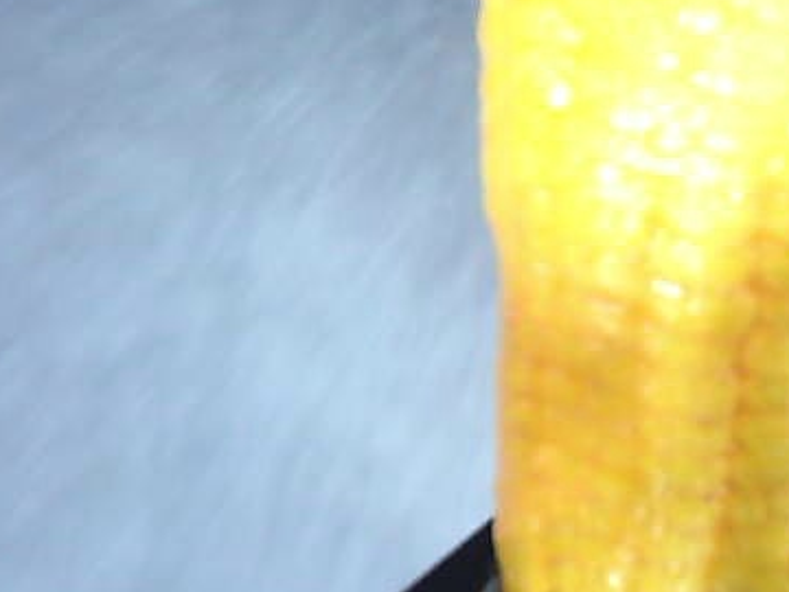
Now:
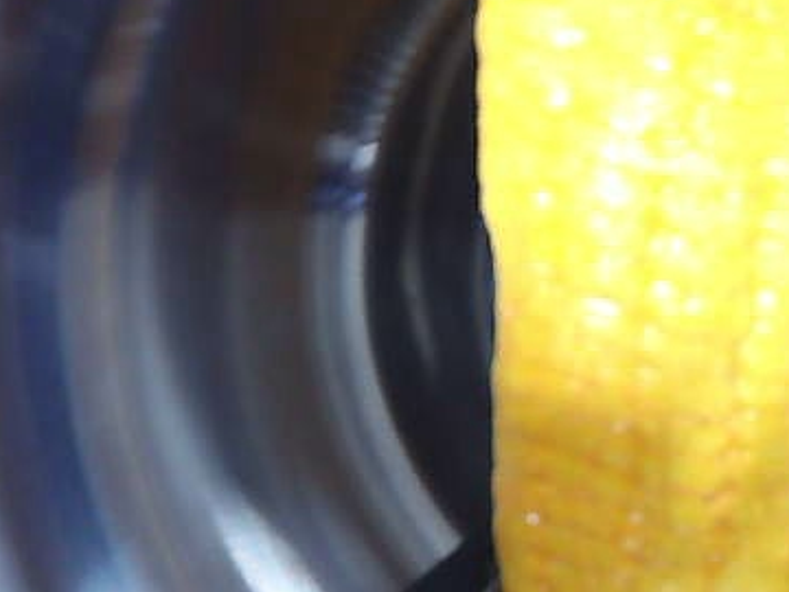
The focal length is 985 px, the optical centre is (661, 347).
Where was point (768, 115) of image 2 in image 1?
moved
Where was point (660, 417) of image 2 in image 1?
moved
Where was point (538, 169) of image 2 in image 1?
moved
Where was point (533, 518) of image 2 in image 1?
moved
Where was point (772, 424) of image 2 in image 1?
moved
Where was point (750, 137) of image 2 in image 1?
moved
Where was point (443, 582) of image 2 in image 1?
on the gripper
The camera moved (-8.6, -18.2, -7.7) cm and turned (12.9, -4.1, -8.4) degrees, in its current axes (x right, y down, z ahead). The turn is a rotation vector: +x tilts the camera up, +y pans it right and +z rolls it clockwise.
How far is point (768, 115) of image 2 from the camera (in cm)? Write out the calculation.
Match in image 1: it moved, so can't triangulate
Depth ~ 8.6 cm
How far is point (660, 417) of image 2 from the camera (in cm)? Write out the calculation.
Match in image 1: it moved, so can't triangulate
Depth ~ 9.2 cm
